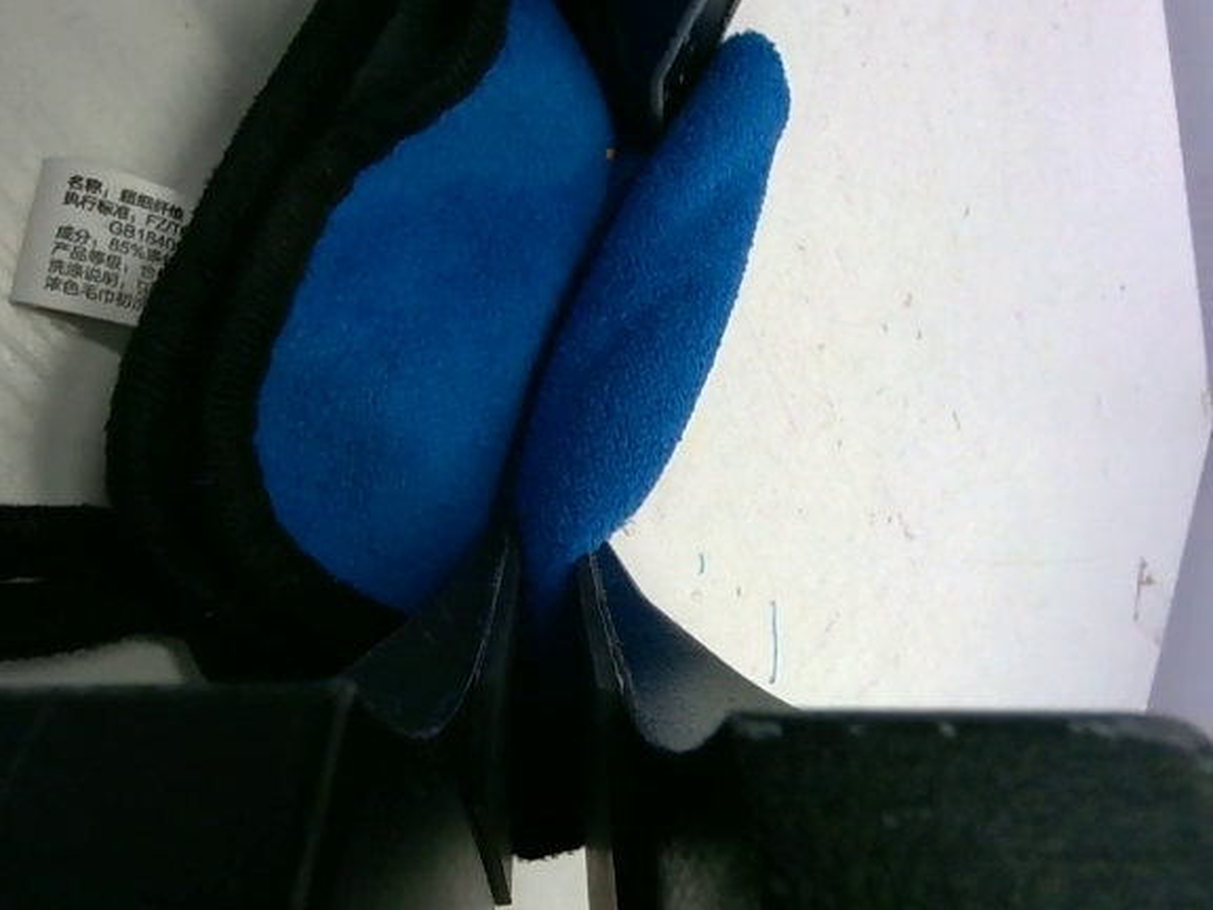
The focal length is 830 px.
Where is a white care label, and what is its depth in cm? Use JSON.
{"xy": [102, 236], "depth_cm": 11.6}
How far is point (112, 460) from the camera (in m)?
0.11
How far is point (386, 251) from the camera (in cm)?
13.3
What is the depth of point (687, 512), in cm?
21.0
